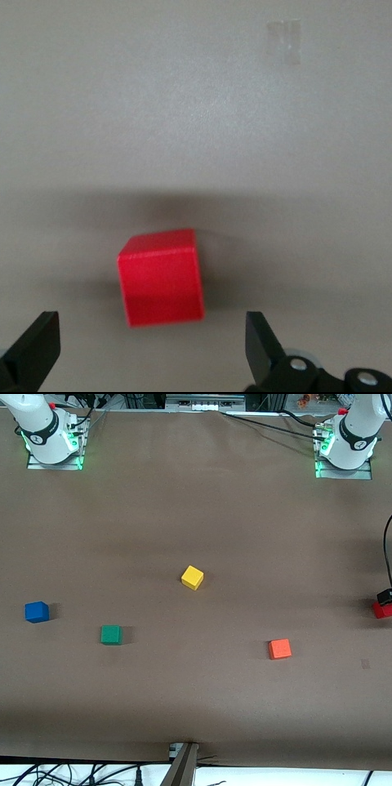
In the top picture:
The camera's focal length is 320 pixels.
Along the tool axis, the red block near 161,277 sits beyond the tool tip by 1.0 in.
